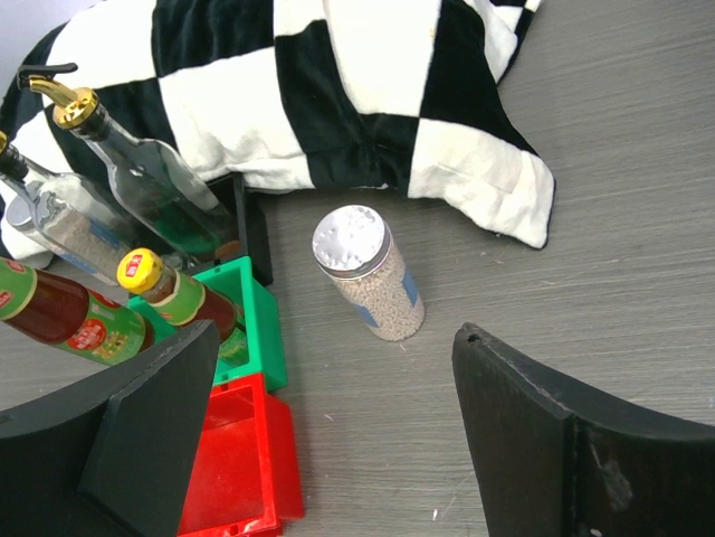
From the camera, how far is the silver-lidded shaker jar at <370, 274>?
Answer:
35.8 centimeters.
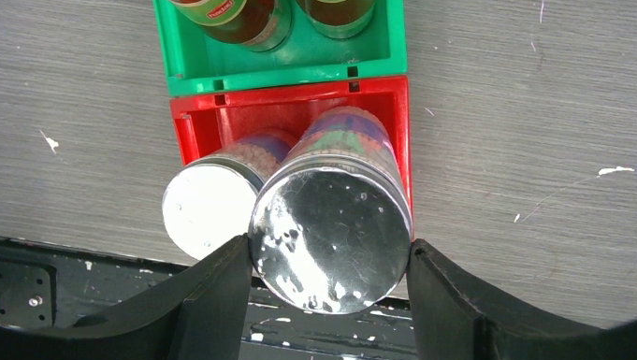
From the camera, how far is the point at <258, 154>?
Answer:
25.3 centimeters.
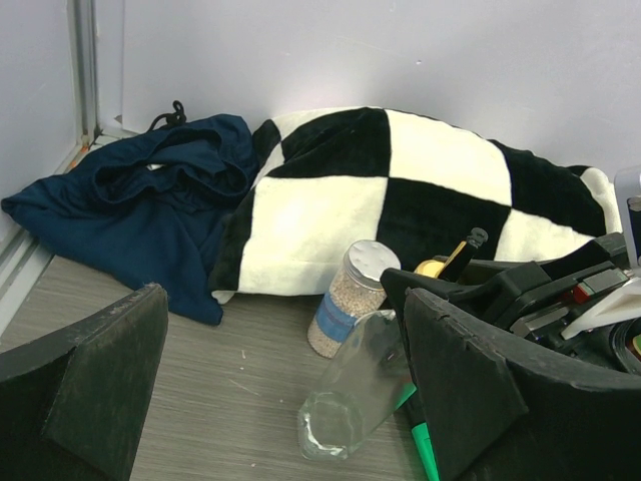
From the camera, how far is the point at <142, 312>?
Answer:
12.1 centimeters.
